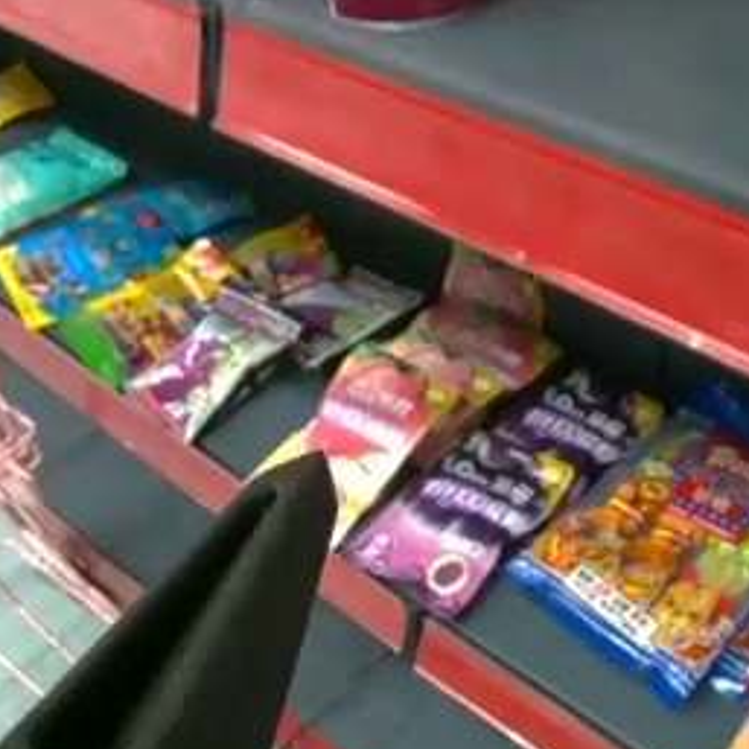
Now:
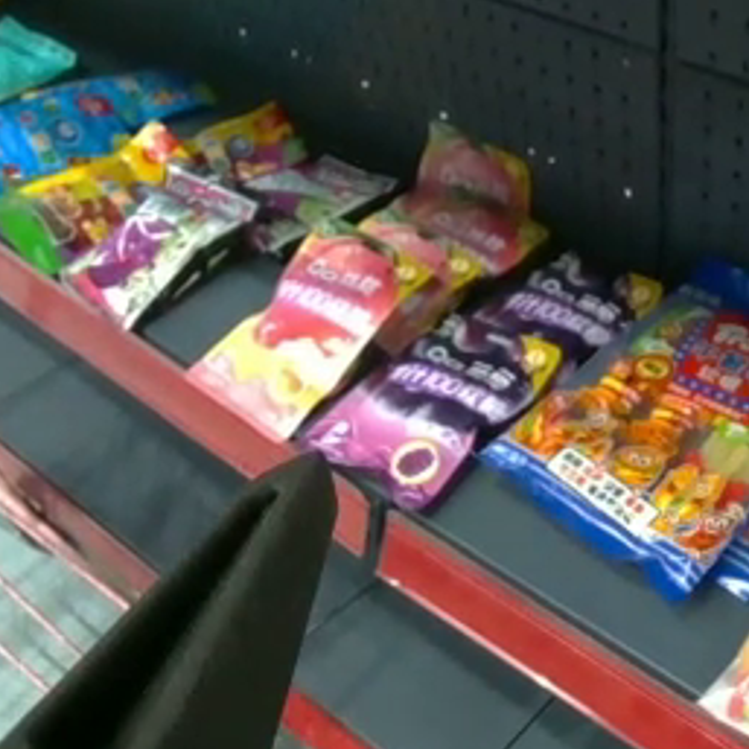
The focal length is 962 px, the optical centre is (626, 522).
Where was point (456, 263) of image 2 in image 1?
[479, 382]
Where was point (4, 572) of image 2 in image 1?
[52, 628]
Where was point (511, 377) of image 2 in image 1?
[530, 492]
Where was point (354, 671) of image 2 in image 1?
[381, 727]
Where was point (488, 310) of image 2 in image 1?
[508, 425]
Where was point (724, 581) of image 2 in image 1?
[716, 682]
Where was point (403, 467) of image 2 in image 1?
[438, 579]
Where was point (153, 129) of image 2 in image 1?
[201, 245]
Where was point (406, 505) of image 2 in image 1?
[440, 613]
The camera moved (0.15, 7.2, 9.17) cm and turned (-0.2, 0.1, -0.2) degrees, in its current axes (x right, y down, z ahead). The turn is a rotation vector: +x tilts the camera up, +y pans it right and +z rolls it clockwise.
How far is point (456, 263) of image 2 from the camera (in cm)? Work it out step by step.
Same point in image 1: (479, 382)
Lens distortion: small
Without the rotation = (479, 382) rotated by (0.2, -0.1, 0.2) degrees = (478, 378)
Parallax in y = 378 - 263 = 115 px
Pixels from centre = 378 - 522 = -144 px
Depth = (focal length * move down - pixels from centre * move ahead) / parallax = (962 * 7.2 - (-144) * 9.17) / 115 = (6926.4 - (-1320.48)) / 115 = 8246.88 / 115 = 71.7 cm
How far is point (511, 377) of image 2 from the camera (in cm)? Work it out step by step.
Same point in image 1: (530, 492)
Lens distortion: small
Without the rotation = (530, 492) rotated by (0.2, -0.1, 0.2) degrees = (528, 488)
Parallax in y = 488 - 377 = 111 px
Pixels from centre = 488 - 522 = -34 px
Depth = (focal length * move down - pixels from centre * move ahead) / parallax = (962 * 7.2 - (-34) * 9.17) / 111 = (6926.4 - (-311.78)) / 111 = 7238.18 / 111 = 65.2 cm
